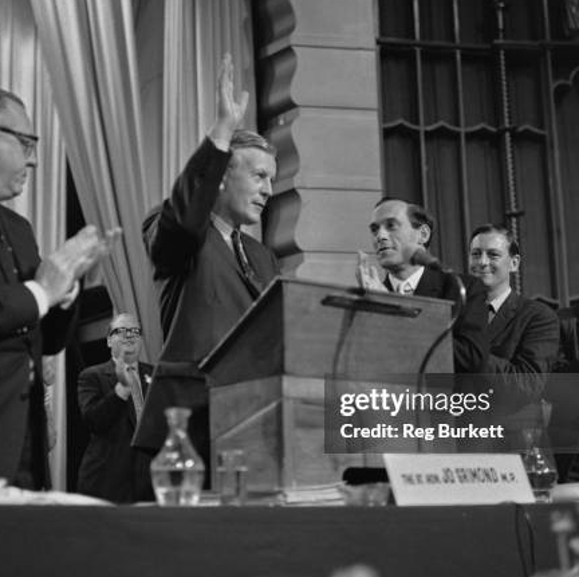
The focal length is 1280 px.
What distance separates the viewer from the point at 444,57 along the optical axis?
6.61m

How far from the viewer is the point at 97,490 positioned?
505 cm

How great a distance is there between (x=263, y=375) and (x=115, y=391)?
2.64 metres

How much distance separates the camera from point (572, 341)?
15.2 ft

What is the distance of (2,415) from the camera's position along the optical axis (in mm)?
2434

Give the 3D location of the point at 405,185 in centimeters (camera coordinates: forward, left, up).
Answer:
(645, -58, 52)

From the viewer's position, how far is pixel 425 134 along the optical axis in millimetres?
6517

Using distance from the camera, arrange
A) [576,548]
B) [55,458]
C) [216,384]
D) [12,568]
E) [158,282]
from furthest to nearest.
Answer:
[55,458] → [158,282] → [216,384] → [12,568] → [576,548]

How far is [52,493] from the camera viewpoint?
6.99 feet

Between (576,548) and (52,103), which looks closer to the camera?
(576,548)

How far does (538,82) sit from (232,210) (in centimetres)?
380

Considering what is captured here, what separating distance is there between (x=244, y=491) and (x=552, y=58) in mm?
4940

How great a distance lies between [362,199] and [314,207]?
9.7 inches

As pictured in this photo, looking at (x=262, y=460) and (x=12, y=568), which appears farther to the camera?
(x=262, y=460)

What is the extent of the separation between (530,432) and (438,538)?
882mm

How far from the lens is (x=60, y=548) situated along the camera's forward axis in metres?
1.92

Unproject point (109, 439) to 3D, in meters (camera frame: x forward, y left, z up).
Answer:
(5.12, 0.72, -0.60)

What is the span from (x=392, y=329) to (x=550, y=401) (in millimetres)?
1617

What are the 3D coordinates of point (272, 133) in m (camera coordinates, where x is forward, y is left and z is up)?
(6.18, 0.08, 0.75)

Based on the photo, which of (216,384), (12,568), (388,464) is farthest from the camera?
(216,384)

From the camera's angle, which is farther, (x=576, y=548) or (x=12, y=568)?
(x=12, y=568)

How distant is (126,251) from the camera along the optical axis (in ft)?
19.3

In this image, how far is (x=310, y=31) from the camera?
240 inches
